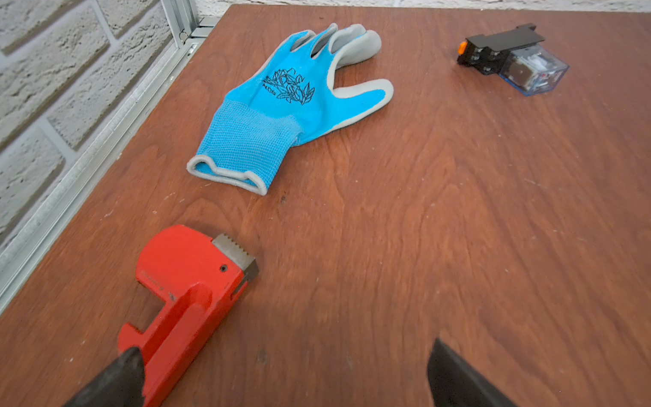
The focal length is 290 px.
deeper of the red pipe wrench @ (x=185, y=282) and the small black relay @ (x=515, y=59) - the small black relay
deeper of the surface at (x=508, y=296) and the blue glove @ (x=285, y=112) - the blue glove @ (x=285, y=112)
deeper of the surface at (x=338, y=278) and the surface at (x=356, y=54) - the surface at (x=356, y=54)
deeper of the surface at (x=194, y=213) and the surface at (x=477, y=24) - the surface at (x=477, y=24)
